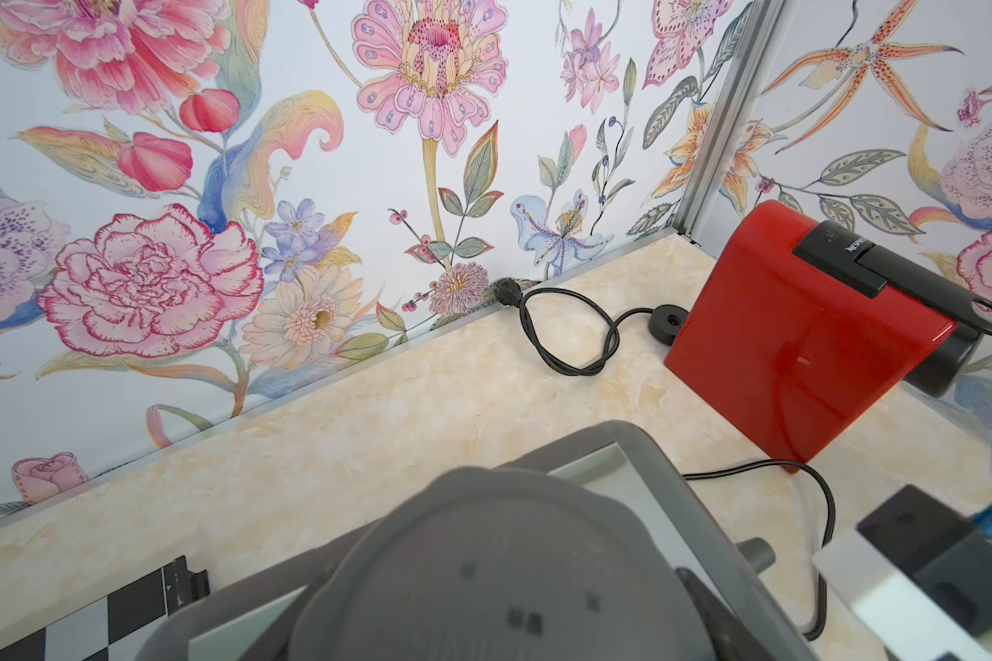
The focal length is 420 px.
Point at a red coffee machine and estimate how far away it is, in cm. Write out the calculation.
Pixel: (819, 319)
Opposite edges: (783, 457), (890, 251)
Size in pixels = √((890 − 783)² + (457 − 251)²) = 232 px
Actual size ≈ 20.9 cm
Depth = focal length × actual size ÷ size in pixels = 420 × 20.9 ÷ 232 = 37.8 cm
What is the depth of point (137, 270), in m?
0.335
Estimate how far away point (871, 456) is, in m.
0.464
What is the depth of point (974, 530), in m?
0.133
